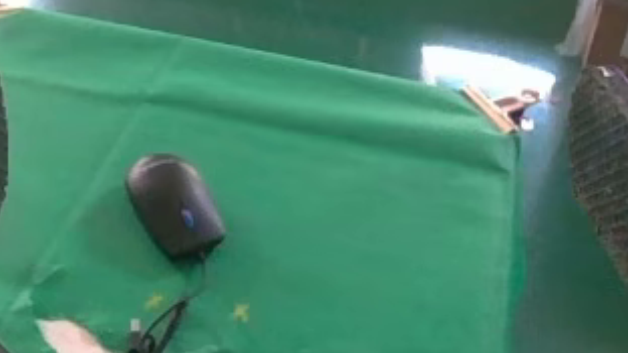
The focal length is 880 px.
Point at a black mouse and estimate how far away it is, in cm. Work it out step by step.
Location: (172, 198)
Edges: (141, 222), (208, 189)
Apparent span = √((208 - 141)² + (222 - 189)²) = 75 px
True span ≈ 5.9 cm
Distance from the camera = focal length · true span / apparent span = 880 · 5.9 / 75 = 69.2 cm
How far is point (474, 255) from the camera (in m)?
0.692
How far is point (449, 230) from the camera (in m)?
0.711
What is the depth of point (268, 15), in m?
2.364
